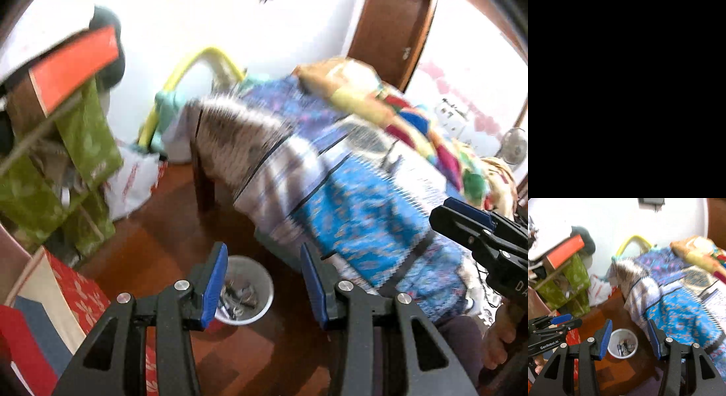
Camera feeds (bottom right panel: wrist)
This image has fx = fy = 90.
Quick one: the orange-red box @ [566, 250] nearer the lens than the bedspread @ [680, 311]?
No
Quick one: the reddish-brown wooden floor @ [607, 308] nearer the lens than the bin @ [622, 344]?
No
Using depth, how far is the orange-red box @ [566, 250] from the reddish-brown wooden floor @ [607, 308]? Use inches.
Just about 26.2 inches.
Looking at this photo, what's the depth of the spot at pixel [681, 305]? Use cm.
Its depth is about 28.6 centimetres.
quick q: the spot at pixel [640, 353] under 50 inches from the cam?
Yes
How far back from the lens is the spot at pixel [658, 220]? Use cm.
Maybe 96.1 centimetres.
